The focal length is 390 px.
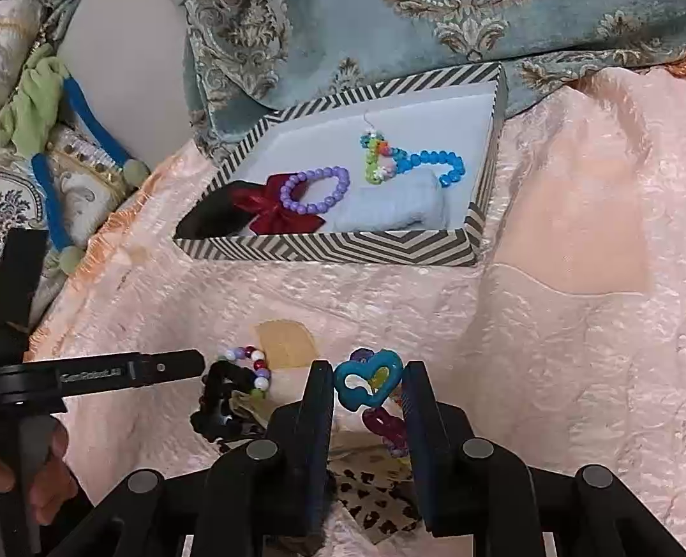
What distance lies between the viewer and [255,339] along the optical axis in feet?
0.984

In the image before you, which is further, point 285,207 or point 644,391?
point 285,207

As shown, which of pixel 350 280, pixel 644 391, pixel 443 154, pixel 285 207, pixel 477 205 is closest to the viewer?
pixel 644 391

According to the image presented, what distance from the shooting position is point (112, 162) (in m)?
0.835

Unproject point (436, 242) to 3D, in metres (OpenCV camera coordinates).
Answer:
(0.058, -0.022, 0.239)

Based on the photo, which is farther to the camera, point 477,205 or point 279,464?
point 477,205

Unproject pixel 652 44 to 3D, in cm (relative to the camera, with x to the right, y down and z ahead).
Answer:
(31.1, -23.8, 25.2)

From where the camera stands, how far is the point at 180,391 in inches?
11.69

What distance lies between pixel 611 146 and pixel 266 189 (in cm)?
32.9

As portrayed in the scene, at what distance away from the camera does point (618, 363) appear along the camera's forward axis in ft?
0.519

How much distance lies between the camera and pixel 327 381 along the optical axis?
110 mm

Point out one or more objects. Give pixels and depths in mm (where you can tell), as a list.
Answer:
- chevron-striped box [331, 252]: 301 mm
- green-and-blue toy [37, 103]
- magenta charm [385, 425]: 124 mm
- blue bead bracelet [436, 157]
- purple bracelet [318, 190]

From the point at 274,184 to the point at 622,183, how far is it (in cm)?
32.1

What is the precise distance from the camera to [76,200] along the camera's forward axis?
754 mm

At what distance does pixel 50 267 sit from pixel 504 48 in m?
0.895

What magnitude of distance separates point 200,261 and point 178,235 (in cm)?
4.5

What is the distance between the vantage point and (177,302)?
38.5 centimetres

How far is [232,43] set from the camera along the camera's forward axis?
0.481 metres
